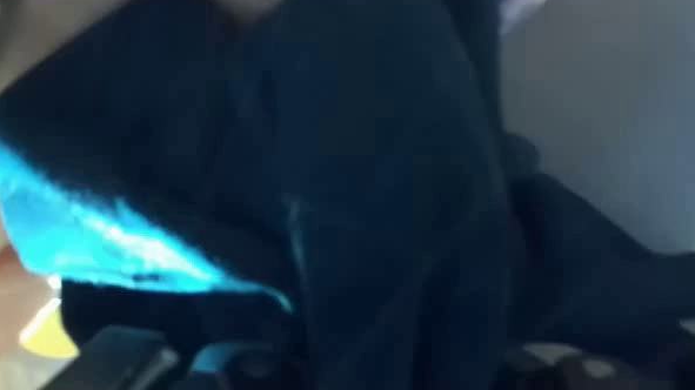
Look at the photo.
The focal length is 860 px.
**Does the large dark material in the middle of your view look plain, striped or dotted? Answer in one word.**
Plain

**Estimate how far the blue cloth seen at (383, 123) lies from pixel (356, 277) in the physical scene. A rough figure will do. Use a full sentence.**
Pixel (356, 277) and the blue cloth seen at (383, 123) are 28 mm apart.

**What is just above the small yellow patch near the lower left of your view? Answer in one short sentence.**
A bright cyan area of material is just above the yellow patch.

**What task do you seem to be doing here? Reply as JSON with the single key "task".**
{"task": "handling cloth"}

**Find the depth of the blue cloth seen at (383, 123). A rough figure will do. Use a full sentence.**
The distance from the camera to the blue cloth seen at (383, 123) is 146 mm.

**i need the depth for pixel (438, 270)
A rough figure will do. Use a full sentence.**
The image puts pixel (438, 270) at a depth of 139 mm.

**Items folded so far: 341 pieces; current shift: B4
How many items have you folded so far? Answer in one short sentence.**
I have folded 341 pieces so far.

**Which of the two, pixel (209, 190) or pixel (636, 220), is further from the camera? Use a full sentence.**
In this photo, of pixel (209, 190) and pixel (636, 220), the more distant one is pixel (636, 220).

